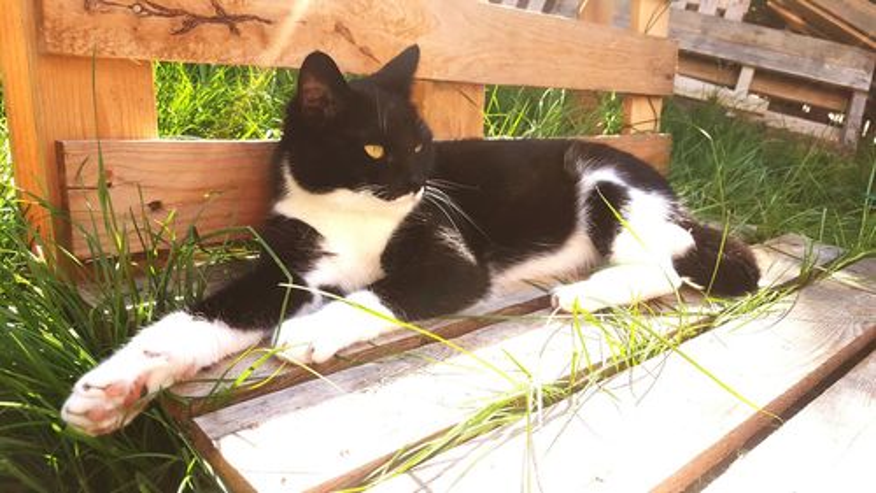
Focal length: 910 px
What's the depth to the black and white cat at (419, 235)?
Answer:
91.6 centimetres
